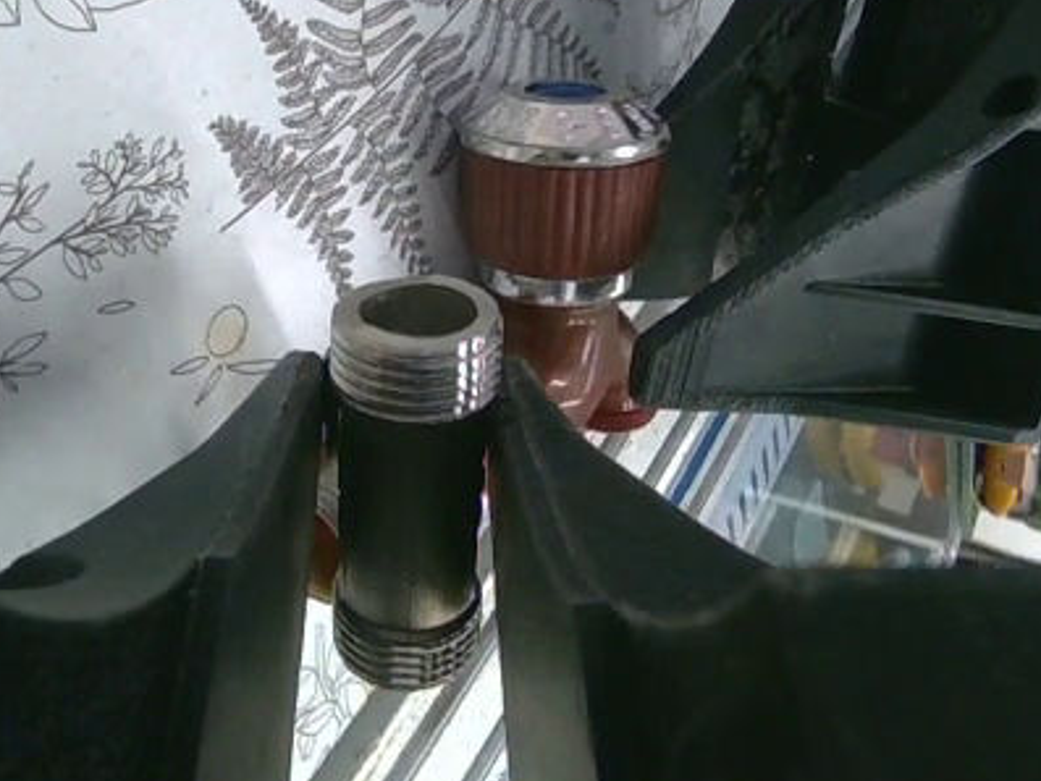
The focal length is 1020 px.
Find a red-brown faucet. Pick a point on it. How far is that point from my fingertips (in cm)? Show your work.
Where the fingertips would meet: pixel (399, 374), depth ≈ 14.9 cm
Red-brown faucet: pixel (562, 161), depth ≈ 17.9 cm
Forward = object depth - fingertip depth = 17.9 - 14.9 = 3.0 cm
Right of the fingertips ≈ 2.8 cm
Down from the fingertips ≈ -3.4 cm
Distance = sqrt(forward^2 + right^2 + down^2) = sqrt(3.0^2 + 2.8^2 + (-3.4)^2) = 5.3 cm
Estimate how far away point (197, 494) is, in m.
0.093
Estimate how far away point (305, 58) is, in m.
0.164
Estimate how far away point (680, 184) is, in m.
0.226
